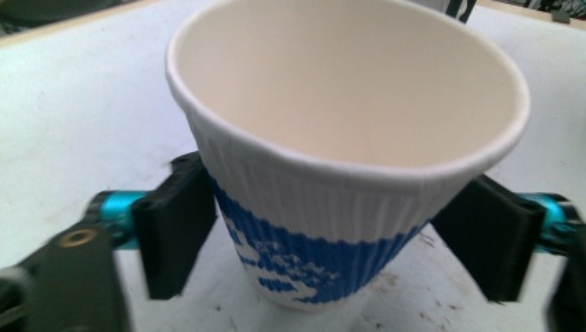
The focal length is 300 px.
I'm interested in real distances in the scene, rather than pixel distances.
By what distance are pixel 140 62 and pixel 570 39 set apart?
0.428m

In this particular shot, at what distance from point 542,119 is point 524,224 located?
20.2cm

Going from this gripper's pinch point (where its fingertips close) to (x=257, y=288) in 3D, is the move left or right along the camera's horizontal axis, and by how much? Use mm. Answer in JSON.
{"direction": "left", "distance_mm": 23}

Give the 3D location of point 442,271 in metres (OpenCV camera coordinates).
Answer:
(0.065, 0.046, 0.129)

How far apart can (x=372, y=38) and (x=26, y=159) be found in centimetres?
18.6

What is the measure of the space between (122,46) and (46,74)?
0.202 ft

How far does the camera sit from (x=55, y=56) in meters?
0.239

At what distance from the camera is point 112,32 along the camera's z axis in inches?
10.75

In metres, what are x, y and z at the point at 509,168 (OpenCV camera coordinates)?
(0.127, 0.001, 0.175)

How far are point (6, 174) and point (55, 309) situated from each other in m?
0.155

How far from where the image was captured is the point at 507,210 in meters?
0.066

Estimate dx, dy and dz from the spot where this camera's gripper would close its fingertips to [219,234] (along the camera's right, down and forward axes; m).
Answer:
(-0.043, 0.024, 0.022)

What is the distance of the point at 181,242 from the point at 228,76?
1.74 inches

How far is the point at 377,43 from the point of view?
0.275 feet

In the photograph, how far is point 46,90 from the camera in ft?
0.674

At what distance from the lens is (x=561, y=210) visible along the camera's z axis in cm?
6.9

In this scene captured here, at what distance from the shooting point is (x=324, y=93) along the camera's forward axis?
95mm

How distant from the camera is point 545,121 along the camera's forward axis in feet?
0.690

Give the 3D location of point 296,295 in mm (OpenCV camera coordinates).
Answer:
(1, 36, 83)

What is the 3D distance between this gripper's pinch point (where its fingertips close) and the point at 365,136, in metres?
0.028

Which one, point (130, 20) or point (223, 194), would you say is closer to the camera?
point (223, 194)

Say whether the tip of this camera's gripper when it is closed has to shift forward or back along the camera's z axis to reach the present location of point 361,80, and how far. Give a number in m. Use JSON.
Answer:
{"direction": "back", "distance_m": 0.023}

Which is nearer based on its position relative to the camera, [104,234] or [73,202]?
[104,234]

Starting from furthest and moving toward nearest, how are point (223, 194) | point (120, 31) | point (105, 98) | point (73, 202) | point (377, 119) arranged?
point (120, 31), point (105, 98), point (73, 202), point (377, 119), point (223, 194)

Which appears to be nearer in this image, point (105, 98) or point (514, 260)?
point (514, 260)

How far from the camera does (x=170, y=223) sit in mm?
72

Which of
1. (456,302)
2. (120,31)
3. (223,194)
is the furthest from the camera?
(120,31)
